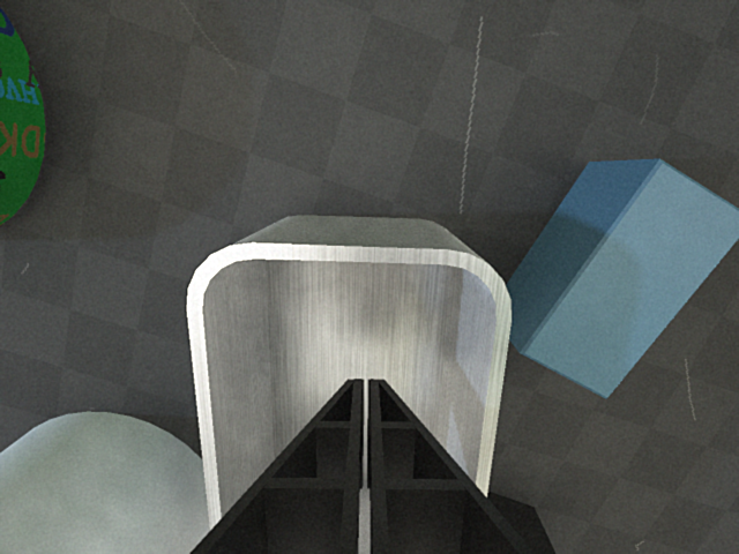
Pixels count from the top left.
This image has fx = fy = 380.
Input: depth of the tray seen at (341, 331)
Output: 12.8 centimetres
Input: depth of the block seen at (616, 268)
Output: 9.2 centimetres
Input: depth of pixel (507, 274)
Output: 12.5 centimetres
